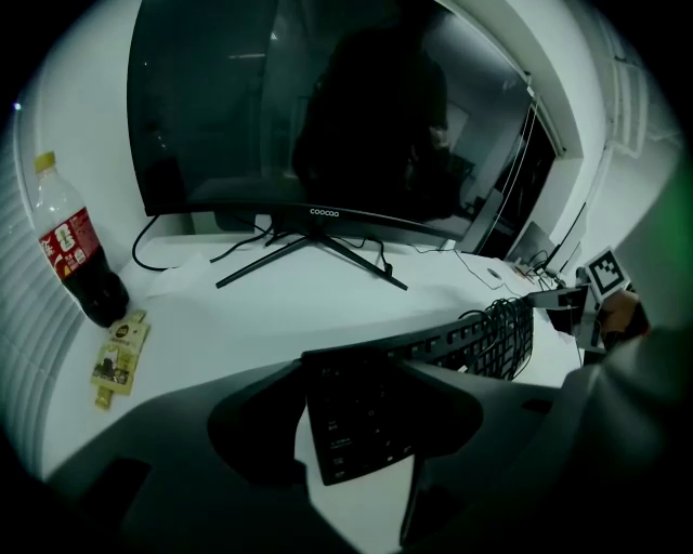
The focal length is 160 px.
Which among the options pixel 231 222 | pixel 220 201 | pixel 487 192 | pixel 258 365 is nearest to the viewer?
pixel 258 365

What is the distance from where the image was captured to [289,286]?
0.26m

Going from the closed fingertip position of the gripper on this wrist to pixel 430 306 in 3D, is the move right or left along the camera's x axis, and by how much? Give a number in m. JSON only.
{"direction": "right", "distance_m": 0.152}

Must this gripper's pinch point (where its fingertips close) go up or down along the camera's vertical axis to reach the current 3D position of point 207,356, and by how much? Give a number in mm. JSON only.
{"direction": "down", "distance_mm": 40}

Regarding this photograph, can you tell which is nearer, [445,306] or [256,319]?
[256,319]

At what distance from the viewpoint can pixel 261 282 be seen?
0.820 ft

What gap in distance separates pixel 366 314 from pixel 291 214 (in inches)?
7.50

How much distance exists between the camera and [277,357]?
172mm

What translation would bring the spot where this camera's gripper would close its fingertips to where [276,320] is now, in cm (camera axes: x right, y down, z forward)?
(-10.1, 0.5, 9.7)

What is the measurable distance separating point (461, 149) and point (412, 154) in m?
0.09

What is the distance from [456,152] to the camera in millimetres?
186

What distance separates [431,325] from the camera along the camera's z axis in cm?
25.4

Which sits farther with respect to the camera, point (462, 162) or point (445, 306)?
point (445, 306)

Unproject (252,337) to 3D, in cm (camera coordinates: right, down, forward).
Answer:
(-11.6, 7.5, 18.2)

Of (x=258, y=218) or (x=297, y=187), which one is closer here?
(x=297, y=187)

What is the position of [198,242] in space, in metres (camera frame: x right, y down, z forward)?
(-0.329, -0.078, 0.289)

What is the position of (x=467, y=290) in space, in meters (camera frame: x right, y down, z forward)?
(0.307, 0.033, 0.359)

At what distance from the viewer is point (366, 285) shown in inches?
11.75

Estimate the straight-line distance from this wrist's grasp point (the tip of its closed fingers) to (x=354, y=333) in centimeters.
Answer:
11.1

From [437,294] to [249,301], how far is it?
1.156 ft

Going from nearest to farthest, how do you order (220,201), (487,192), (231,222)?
1. (220,201)
2. (487,192)
3. (231,222)

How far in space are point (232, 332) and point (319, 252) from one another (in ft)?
0.74

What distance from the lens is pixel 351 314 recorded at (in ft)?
0.79

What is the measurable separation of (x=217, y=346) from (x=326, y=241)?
0.27 m

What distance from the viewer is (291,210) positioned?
0.745ft

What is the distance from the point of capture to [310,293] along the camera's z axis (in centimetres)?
25.6

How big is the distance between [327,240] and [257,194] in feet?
0.55
